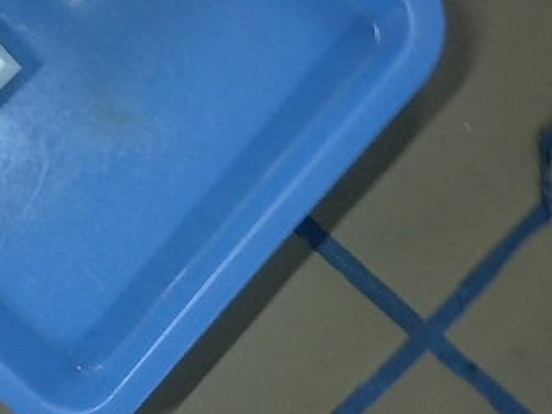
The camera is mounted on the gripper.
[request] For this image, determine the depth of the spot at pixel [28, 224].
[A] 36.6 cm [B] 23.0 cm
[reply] [A]
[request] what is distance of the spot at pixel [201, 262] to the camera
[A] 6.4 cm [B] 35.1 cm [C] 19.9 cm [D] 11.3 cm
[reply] [B]
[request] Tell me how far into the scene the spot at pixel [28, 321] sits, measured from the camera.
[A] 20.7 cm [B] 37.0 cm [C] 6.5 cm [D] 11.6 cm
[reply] [B]
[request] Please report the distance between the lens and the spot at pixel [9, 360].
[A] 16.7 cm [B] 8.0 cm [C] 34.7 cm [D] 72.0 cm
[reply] [C]
